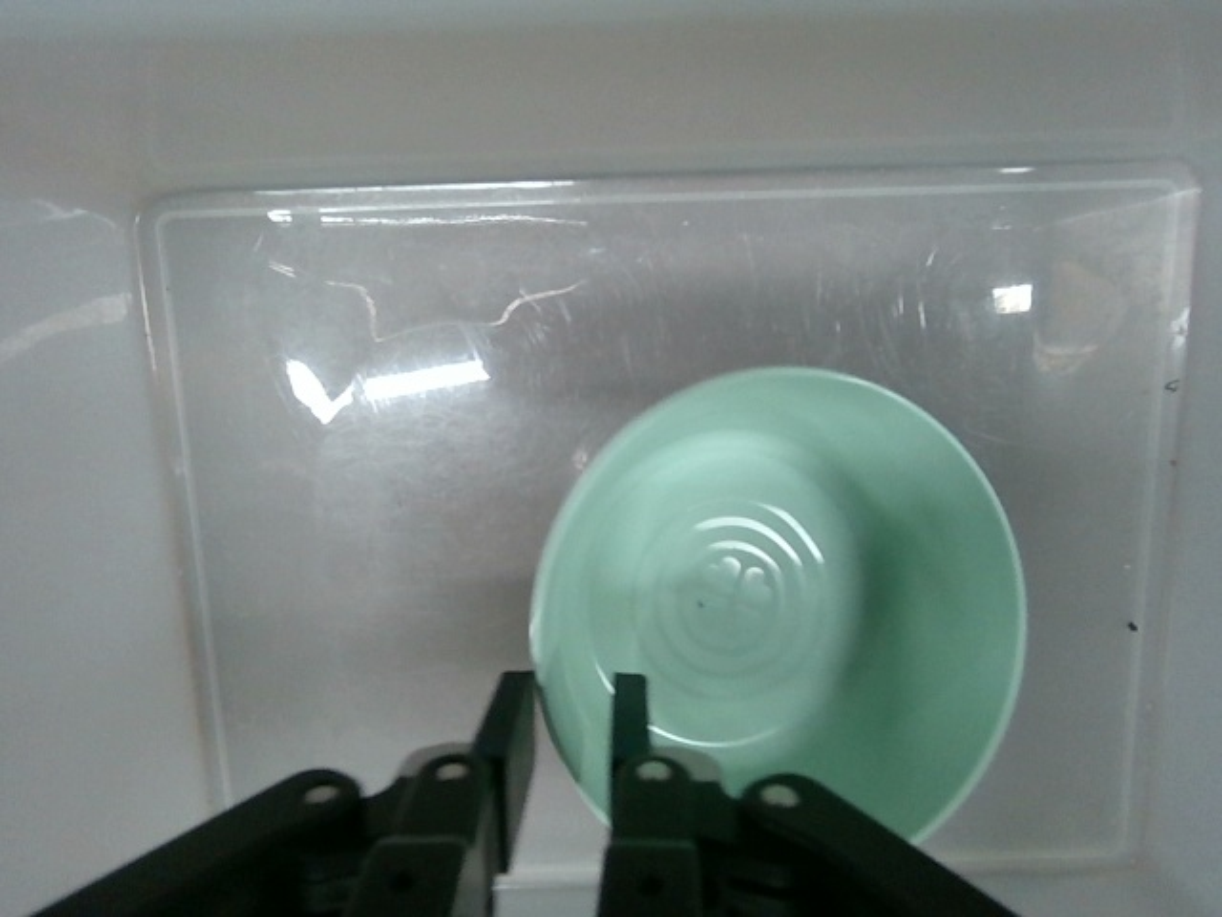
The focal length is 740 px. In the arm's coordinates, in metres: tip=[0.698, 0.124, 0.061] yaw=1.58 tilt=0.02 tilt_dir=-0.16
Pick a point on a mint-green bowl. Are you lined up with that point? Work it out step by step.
Mint-green bowl: pixel (781, 572)
Spot straight below the gripper: (570, 746)
Error right in the image ≈ 0.057 m
Error up in the image ≈ 0.026 m
Image right, in the arm's axes = (cos(yaw), sin(yaw)) = (cos(1.58), sin(1.58)) = (-0.009, 1.000)
Image up, in the arm's axes = (-sin(yaw), cos(yaw)) = (-1.000, -0.009)
Move = error right × image right + error up × image up = 0.057 × (-0.009, 1.000) + 0.026 × (-1.000, -0.009) = (-0.027, 0.057) m
Target = tip + move = (0.698, 0.124) + (-0.027, 0.057) = (0.671, 0.181) m
Length of the move = √((-0.027)² + 0.057²) = 0.063 m
Lined up (within 0.02 m)? 0.063 ≥ 0.02, so no
